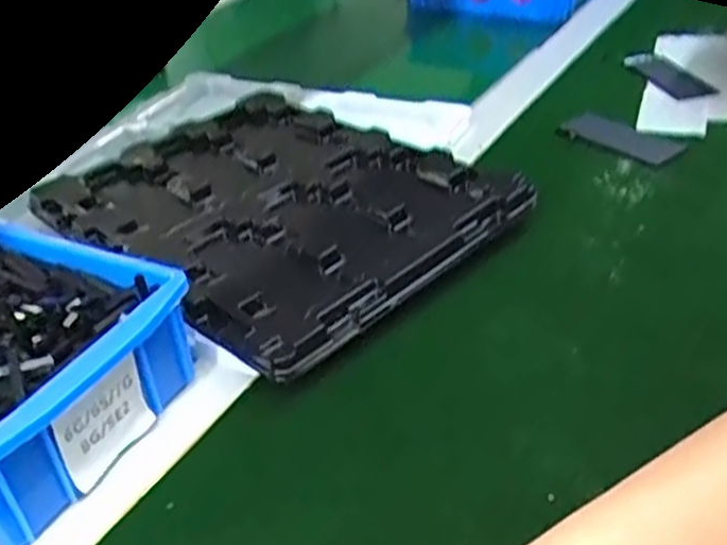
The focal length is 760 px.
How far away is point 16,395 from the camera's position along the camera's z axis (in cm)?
32.1

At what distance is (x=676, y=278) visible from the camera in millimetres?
466

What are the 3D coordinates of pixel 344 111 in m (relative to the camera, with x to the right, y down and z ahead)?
(-0.017, -0.142, 0.668)

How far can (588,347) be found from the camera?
551 mm

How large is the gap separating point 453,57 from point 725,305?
589mm

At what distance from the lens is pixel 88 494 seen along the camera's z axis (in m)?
0.34

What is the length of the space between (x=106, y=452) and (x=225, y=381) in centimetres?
7.0

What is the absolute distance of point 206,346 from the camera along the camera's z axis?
1.361 feet

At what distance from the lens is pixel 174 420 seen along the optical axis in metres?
0.38

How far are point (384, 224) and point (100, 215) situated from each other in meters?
0.19

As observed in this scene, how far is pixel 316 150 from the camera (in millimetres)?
572

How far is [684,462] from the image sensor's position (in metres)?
0.25

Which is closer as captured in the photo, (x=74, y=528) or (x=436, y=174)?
(x=74, y=528)

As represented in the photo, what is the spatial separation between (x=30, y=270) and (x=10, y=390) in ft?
0.31

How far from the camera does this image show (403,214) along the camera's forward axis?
1.630 feet

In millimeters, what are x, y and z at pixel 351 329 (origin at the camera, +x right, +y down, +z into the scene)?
(-6, 31, 409)

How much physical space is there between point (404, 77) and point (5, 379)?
811mm

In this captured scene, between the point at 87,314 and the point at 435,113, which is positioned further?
the point at 435,113

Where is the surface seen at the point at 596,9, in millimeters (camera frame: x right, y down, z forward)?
(269, -303, 875)

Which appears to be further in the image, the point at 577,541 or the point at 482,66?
the point at 482,66

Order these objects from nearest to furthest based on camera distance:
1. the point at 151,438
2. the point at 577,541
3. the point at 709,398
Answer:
1. the point at 577,541
2. the point at 151,438
3. the point at 709,398

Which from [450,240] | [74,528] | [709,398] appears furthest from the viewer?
[709,398]

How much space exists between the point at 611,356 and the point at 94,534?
368 mm
